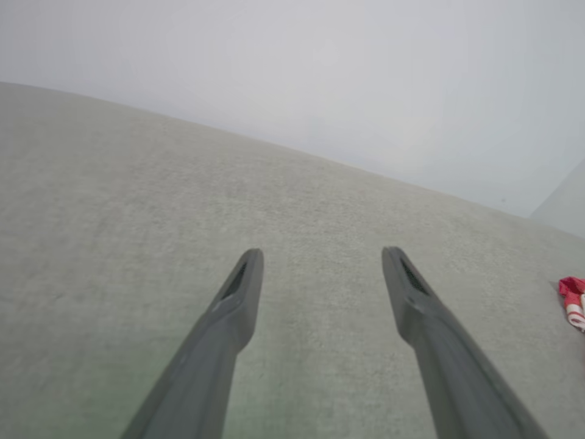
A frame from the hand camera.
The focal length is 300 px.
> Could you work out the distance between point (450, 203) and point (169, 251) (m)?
Roughly 0.319 m.
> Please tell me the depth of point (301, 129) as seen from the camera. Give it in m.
The camera is 0.514 m from point (301, 129).
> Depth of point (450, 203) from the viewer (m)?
Maybe 0.356 m.
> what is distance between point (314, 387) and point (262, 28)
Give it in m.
About 0.447 m apart.
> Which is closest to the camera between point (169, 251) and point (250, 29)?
Point (169, 251) is nearer the lens.
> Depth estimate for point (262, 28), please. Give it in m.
Depth: 0.417 m.
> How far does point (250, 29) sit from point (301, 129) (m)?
The distance is about 0.166 m.
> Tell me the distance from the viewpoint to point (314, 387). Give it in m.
About 0.150 m.
